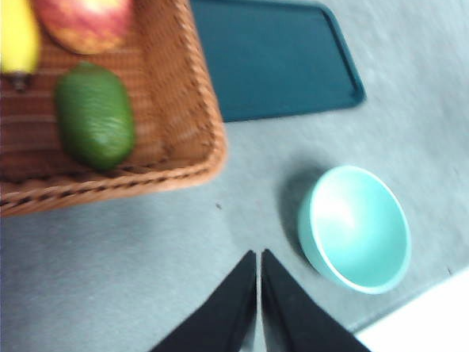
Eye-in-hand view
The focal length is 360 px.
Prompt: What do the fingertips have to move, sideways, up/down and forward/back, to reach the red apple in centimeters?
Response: left: 13.3, up: 8.8, forward: 19.0

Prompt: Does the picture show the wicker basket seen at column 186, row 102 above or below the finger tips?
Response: above

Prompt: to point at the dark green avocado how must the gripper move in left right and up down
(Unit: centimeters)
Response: left: 11.5, up: 2.1

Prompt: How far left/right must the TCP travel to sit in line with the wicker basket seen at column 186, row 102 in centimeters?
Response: left: 6.4

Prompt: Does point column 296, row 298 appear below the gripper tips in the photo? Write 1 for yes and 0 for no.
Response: 1

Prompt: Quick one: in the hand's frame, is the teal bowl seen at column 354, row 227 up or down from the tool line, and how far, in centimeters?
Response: down: 13.0

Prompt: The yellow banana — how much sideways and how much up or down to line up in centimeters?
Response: left: 17.5, up: 7.7

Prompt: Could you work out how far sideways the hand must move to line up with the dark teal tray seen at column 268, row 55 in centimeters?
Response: right: 1.1

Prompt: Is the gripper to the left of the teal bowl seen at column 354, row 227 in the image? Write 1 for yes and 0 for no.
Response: 1

